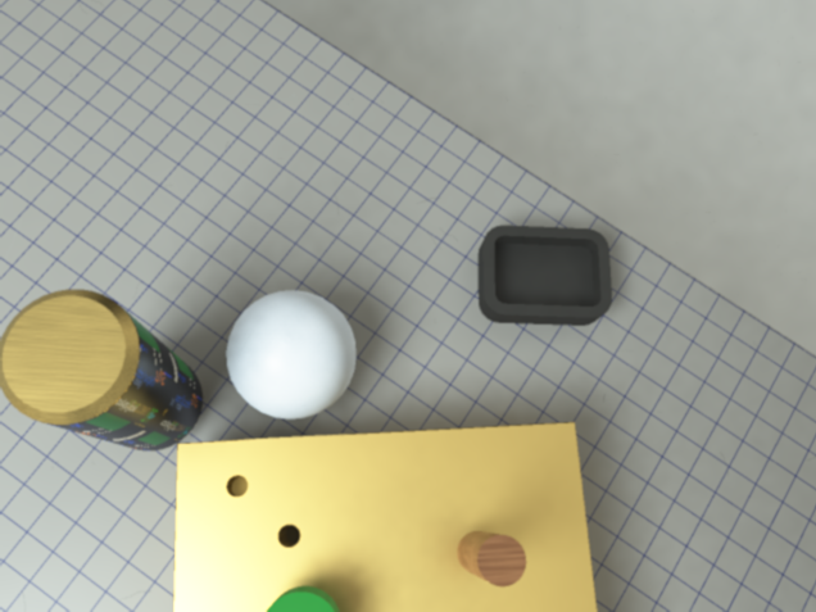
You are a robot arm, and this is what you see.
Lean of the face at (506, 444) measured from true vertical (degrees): 90
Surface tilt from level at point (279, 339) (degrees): 8
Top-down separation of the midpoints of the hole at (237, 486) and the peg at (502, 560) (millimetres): 119
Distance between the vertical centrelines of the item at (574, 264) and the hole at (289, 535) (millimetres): 200
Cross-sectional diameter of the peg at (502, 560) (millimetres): 20
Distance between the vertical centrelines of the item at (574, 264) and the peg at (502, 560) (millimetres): 159
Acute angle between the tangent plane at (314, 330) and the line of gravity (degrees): 65
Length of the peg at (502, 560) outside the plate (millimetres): 61
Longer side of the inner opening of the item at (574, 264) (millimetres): 61
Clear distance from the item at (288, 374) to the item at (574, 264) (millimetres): 79
